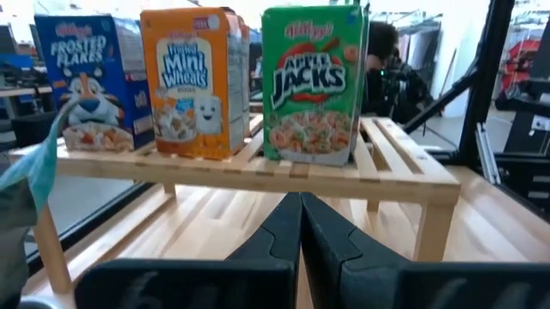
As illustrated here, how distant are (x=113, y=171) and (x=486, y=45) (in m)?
0.757

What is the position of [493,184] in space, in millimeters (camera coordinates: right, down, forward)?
(472, 61, 599)

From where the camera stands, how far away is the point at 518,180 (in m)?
0.689

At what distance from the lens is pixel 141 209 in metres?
0.493

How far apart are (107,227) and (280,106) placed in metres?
0.379

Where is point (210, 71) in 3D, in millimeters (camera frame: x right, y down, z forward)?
(-53, -68, 222)

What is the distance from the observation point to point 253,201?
530mm

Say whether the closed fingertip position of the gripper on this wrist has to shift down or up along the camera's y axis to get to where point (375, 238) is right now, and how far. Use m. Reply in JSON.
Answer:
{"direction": "down", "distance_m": 0.103}

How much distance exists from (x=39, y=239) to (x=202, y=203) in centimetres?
25.3

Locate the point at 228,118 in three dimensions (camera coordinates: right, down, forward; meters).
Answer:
(-0.040, -0.032, 0.231)

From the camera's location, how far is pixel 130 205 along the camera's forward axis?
508 millimetres

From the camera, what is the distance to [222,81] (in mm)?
222

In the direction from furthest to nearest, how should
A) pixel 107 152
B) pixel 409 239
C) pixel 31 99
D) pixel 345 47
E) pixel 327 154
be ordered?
pixel 31 99
pixel 409 239
pixel 107 152
pixel 327 154
pixel 345 47

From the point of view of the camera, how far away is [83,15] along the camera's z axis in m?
0.230

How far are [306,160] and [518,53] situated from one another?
238.75 inches

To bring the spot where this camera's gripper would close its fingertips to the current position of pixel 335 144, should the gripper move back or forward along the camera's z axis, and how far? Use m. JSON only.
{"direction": "forward", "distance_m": 0.116}

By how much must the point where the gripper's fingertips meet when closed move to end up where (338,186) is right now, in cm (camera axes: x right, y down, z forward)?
(3.7, 0.4, 10.2)

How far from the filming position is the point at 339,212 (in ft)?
1.609

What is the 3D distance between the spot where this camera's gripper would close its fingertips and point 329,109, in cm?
12.6

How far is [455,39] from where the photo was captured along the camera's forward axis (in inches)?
172.28

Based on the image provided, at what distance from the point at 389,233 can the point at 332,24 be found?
1.116 feet

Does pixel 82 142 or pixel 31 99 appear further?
pixel 31 99

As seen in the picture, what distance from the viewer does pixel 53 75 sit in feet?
0.816

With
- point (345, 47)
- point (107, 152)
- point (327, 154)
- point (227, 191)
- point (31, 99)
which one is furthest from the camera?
point (31, 99)

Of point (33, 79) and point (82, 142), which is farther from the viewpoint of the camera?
point (33, 79)

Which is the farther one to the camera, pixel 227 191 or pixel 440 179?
pixel 227 191

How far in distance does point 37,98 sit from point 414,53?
5256 millimetres
